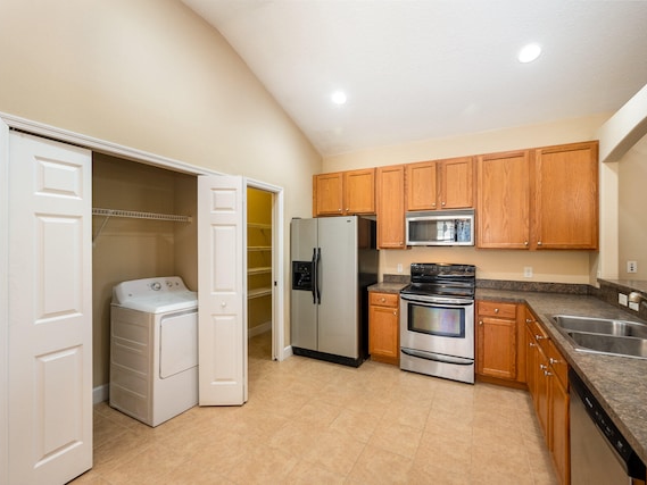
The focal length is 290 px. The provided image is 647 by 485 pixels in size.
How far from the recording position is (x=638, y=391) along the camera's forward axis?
1061 mm

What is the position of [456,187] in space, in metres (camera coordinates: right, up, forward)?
(1.57, 0.64, 3.30)

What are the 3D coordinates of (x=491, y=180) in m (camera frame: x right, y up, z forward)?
(1.88, 0.70, 3.12)

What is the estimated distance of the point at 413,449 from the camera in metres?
2.08

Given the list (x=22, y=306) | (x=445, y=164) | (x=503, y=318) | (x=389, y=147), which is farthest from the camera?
(x=389, y=147)

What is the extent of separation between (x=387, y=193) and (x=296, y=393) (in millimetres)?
2547

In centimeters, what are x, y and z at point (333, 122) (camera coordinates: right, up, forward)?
(15, 159, 382)

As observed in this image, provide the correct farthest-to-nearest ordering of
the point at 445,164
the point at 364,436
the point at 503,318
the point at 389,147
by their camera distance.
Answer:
1. the point at 389,147
2. the point at 445,164
3. the point at 503,318
4. the point at 364,436

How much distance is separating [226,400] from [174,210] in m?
2.23

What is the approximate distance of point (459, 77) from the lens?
2.84 metres

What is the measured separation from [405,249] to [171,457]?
3132 millimetres

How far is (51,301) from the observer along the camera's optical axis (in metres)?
1.87

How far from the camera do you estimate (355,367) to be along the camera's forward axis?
3.46m

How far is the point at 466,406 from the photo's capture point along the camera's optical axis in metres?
2.59

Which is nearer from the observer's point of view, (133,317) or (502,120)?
(133,317)

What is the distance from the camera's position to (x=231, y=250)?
2.70 meters

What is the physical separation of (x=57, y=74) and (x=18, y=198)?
802 millimetres

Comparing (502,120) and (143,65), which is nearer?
(143,65)

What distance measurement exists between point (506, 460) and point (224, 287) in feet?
8.35

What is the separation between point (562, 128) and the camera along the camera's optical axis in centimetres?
304

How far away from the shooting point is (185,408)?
105 inches

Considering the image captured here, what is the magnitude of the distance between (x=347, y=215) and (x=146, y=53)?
2.67 meters

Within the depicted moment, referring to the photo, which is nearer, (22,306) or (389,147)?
(22,306)
